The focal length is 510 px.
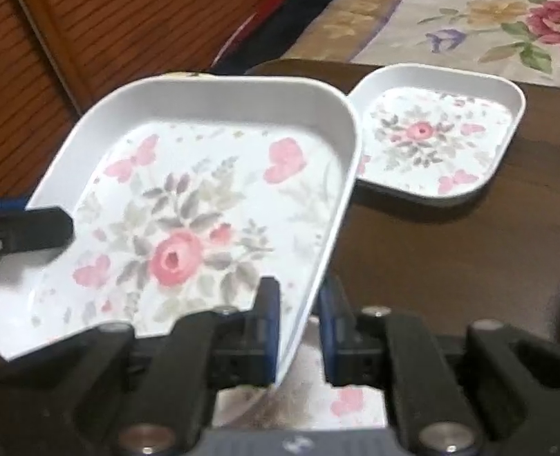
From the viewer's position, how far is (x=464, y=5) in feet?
3.466

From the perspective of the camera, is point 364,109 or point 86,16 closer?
point 364,109

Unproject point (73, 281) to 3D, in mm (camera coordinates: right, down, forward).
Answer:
(-84, 23, 196)

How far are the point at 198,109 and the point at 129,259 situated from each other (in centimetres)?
7.2

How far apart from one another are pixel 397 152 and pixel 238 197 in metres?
0.235

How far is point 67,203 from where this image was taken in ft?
0.731

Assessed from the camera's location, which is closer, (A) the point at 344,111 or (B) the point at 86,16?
(A) the point at 344,111

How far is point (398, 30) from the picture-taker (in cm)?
102.8

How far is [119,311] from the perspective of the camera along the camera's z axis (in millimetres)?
179

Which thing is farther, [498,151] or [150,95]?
[498,151]

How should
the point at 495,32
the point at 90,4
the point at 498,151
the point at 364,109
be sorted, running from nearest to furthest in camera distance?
the point at 498,151 → the point at 364,109 → the point at 90,4 → the point at 495,32

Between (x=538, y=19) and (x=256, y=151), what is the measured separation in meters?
1.030

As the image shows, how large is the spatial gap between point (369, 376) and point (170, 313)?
9.2 cm

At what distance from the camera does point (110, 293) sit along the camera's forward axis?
0.606 ft

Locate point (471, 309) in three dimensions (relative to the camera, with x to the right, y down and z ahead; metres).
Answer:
(0.111, 0.050, 0.284)

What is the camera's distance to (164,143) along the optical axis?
21.7 centimetres

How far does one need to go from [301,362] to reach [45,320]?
0.499 feet

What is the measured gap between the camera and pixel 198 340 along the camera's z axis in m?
0.092

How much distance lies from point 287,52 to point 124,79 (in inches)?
13.59

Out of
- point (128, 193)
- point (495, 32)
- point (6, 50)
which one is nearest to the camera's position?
point (128, 193)

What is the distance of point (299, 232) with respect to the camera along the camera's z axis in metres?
0.173

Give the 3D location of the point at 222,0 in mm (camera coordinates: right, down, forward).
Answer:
(-134, -510, 1072)

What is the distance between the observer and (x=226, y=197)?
0.190 metres
